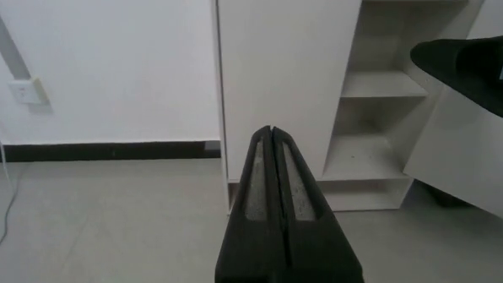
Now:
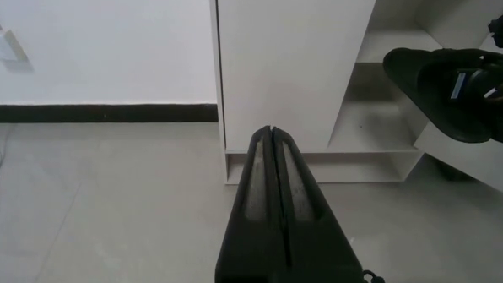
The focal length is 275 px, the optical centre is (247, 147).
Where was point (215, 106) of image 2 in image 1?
[217, 141]
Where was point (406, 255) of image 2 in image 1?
[407, 280]
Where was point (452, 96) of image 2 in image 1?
moved
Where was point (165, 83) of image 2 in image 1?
[172, 122]
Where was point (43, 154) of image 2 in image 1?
[54, 189]
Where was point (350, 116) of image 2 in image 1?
[342, 148]
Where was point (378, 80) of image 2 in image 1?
[366, 116]
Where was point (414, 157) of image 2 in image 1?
[405, 184]
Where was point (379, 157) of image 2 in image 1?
[373, 186]
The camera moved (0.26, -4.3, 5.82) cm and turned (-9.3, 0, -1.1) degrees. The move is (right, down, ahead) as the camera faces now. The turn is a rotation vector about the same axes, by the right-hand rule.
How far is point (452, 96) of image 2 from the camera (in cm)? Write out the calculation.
Match in image 1: it moved, so can't triangulate
Estimated depth ≈ 40.6 cm
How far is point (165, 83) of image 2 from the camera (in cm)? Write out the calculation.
Match in image 1: (172, 122)
Lens distortion: small
Corrected for the turn = (172, 122) rotated by (9.3, 0, 1.1) degrees = (171, 74)
Parallax in y = 74 − 83 = -9 px, too small to triangulate
Estimated depth ≈ 89.2 cm
